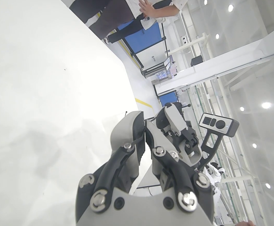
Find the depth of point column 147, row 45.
9.1 ft
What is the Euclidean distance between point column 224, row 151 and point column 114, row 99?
17.2 ft
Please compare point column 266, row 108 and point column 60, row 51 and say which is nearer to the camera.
point column 60, row 51
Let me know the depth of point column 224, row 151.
14.0 ft
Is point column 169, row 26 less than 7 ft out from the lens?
no
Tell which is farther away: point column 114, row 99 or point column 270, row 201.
point column 270, row 201
